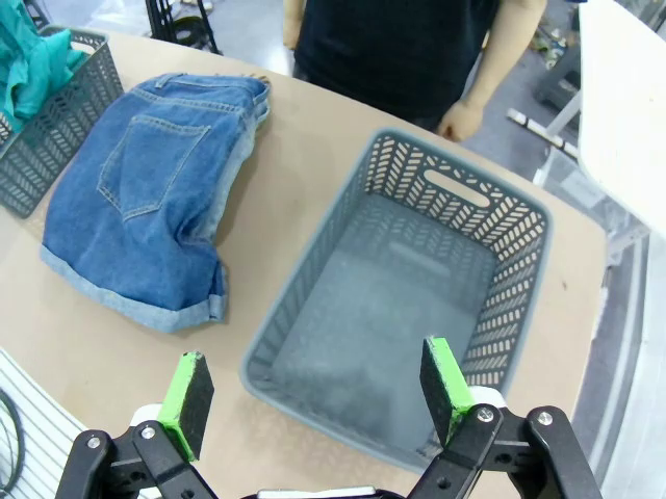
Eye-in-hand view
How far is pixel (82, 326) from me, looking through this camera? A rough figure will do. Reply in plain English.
Maybe 408 millimeters.
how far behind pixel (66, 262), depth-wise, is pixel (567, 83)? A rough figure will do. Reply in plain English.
Roughly 1388 millimeters.
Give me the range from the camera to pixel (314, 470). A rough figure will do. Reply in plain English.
About 378 millimeters from the camera.
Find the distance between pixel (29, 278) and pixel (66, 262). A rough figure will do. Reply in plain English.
approx 130 millimeters
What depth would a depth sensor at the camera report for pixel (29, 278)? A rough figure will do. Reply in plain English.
420 millimeters.
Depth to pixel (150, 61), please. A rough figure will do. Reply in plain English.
Pixel (150, 61) sits about 571 millimeters away.
